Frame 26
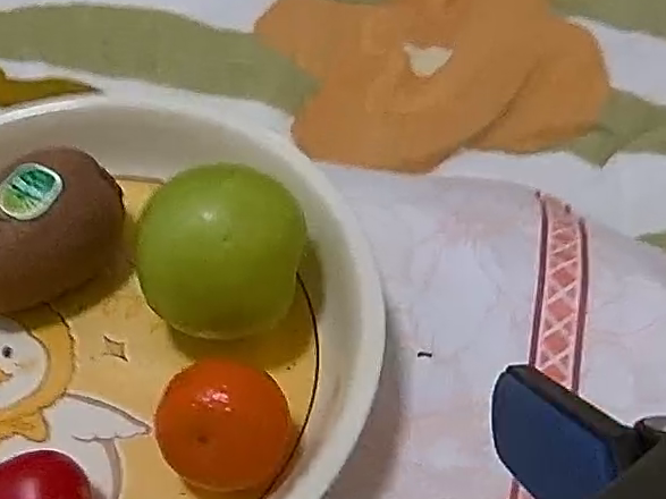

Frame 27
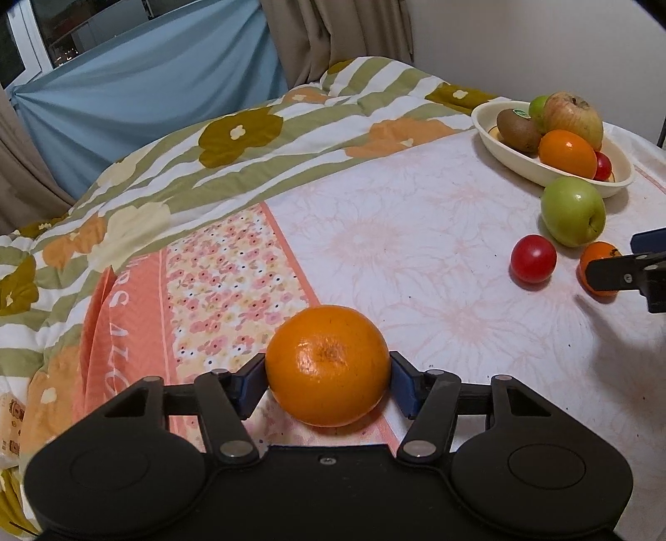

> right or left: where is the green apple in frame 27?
right
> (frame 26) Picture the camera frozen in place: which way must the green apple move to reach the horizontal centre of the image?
right
